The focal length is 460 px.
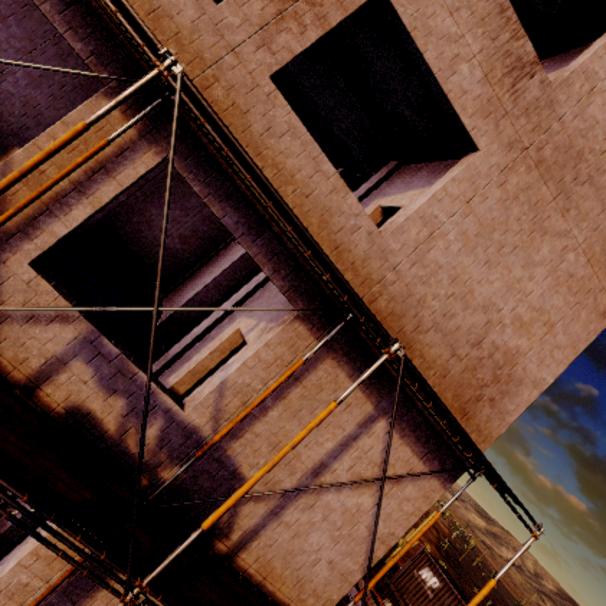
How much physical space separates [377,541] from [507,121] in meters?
7.61

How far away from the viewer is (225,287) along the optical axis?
1466 centimetres

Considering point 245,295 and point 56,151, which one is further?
point 245,295

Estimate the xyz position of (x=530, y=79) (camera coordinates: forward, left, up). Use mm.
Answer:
(7259, -3834, 3759)

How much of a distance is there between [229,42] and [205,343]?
6.32 m

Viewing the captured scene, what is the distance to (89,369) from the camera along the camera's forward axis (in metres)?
6.50

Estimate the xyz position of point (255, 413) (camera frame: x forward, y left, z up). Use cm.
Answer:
(730, 71, -167)

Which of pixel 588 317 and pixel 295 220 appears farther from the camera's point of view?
pixel 588 317

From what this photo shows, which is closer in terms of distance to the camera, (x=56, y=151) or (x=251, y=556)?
(x=56, y=151)

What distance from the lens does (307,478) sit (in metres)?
7.81

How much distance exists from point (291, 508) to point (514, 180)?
6.65 metres

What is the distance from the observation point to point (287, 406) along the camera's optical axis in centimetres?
742

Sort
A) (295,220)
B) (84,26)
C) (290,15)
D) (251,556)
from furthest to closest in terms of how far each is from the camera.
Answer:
(251,556)
(290,15)
(84,26)
(295,220)

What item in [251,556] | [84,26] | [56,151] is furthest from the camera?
[251,556]

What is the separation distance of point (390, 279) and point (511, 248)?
238cm

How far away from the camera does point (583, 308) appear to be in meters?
8.64

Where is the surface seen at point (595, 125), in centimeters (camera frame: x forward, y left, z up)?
(780, -528, 320)

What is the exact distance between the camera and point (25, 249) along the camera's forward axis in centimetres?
595

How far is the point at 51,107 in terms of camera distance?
40.7ft

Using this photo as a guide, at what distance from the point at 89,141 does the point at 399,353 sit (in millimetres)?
4727

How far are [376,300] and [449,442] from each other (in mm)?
3124

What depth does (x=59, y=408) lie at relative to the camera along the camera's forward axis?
21.4ft

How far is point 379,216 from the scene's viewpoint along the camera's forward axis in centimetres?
1001
